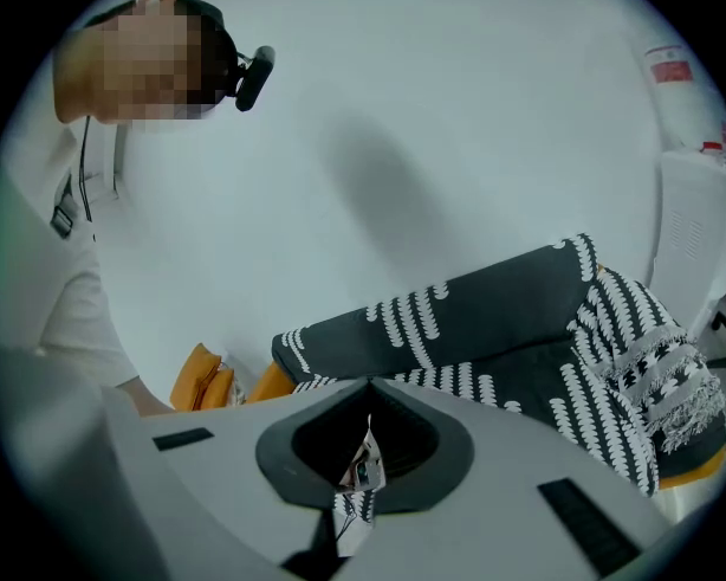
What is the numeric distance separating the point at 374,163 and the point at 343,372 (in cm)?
86.1

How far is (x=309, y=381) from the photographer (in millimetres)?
987

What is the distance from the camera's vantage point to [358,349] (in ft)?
2.407

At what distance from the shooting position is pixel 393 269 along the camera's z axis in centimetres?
58.2

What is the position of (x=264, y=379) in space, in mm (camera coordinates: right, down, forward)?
(-606, 542, 955)

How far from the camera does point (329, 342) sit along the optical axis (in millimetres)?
798

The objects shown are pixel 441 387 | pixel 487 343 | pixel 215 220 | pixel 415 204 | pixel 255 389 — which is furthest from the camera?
pixel 255 389

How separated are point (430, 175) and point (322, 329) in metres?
0.732

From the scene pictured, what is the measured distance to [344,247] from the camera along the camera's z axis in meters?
0.588

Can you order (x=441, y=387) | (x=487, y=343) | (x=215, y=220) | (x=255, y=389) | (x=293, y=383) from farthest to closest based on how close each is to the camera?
(x=293, y=383), (x=255, y=389), (x=215, y=220), (x=441, y=387), (x=487, y=343)

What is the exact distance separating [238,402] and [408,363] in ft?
3.810

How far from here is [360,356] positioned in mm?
747

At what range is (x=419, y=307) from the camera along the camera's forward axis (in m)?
0.571

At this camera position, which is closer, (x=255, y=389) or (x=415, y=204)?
(x=415, y=204)

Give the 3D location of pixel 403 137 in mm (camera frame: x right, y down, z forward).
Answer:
(102, -393, 368)

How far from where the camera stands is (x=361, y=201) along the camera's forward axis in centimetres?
49.4

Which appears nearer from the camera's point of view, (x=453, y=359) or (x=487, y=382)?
(x=487, y=382)

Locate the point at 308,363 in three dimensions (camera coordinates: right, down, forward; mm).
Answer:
(-304, 403, 923)

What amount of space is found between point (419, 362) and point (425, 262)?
38.5 centimetres

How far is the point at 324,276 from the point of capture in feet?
2.210

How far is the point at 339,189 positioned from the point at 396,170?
0.572 feet

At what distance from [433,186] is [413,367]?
2.110 ft

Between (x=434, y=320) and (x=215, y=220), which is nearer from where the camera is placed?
(x=434, y=320)
